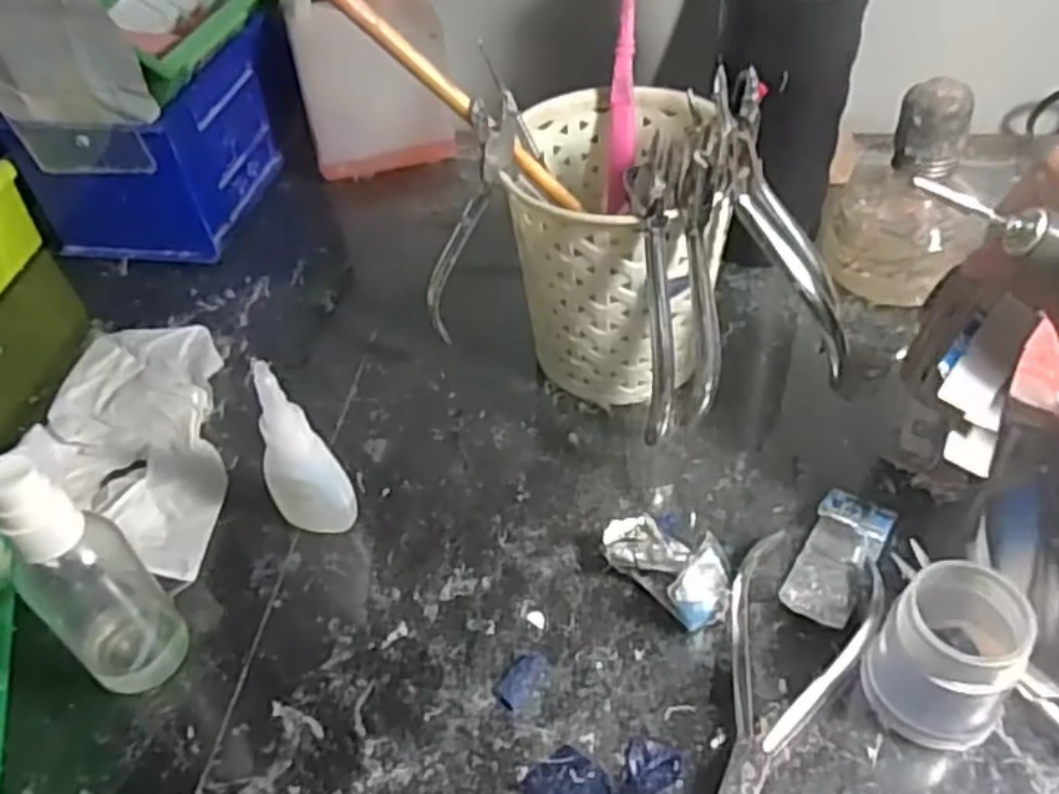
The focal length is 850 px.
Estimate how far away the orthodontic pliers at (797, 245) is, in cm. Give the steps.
Edges: (737, 87), (841, 374)
Real size parallel to the image plane ≈ 11.7 cm
Size in the image = √((841 − 737)² + (374 − 87)²) = 305 px
Depth = focal length × real size / size in the image = 850 × 11.7 / 305 = 32.6 cm
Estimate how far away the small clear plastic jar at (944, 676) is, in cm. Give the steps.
Edges: (993, 570), (903, 737)
Real size parallel to the image plane ≈ 6.3 cm
Size in the image = √((993 − 903)² + (737 − 570)²) = 190 px
Depth = focal length × real size / size in the image = 850 × 6.3 / 190 = 28.2 cm
